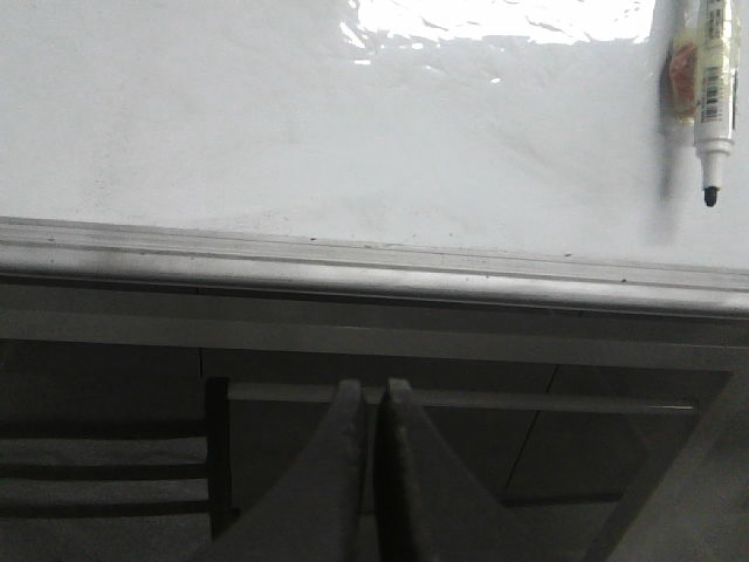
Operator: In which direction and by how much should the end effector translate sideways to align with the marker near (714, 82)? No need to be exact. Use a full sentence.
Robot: To be in line with the marker near (714, 82), the fingertips should slide 14 cm right.
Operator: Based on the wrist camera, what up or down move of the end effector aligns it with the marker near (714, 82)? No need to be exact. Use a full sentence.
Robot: In the gripper's frame, the marker near (714, 82) sits relative to its pointing line, up or down, at 6 cm up.
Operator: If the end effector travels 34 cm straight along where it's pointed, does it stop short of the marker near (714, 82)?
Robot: Nope.
